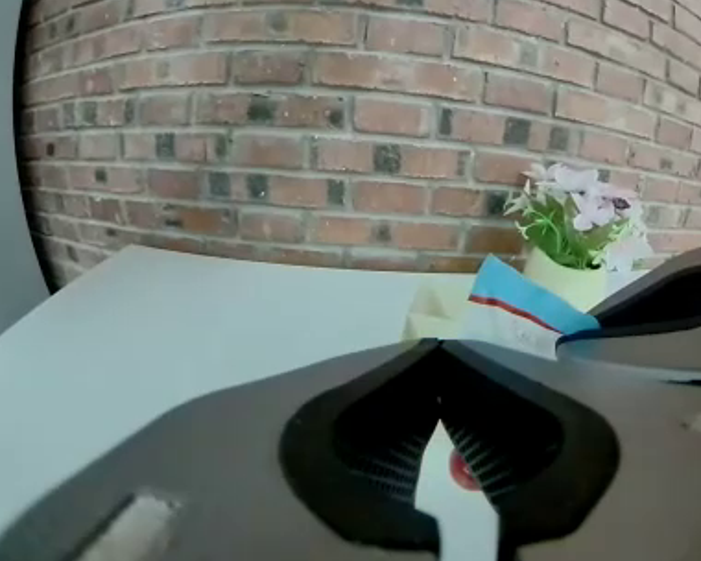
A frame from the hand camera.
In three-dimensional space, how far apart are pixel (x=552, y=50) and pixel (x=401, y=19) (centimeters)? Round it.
The segment joining pixel (x=552, y=50) and pixel (x=401, y=19) has a length of 23 cm.

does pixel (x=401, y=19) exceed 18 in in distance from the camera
no

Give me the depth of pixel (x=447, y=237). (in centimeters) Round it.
The distance from the camera to pixel (x=447, y=237) is 41 cm.

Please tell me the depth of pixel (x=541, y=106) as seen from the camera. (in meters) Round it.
From the viewpoint of this photo, pixel (x=541, y=106) is 0.28 m away.

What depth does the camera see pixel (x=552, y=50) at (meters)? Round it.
In camera coordinates, pixel (x=552, y=50) has a depth of 0.23 m.

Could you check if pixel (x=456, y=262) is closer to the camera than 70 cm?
yes

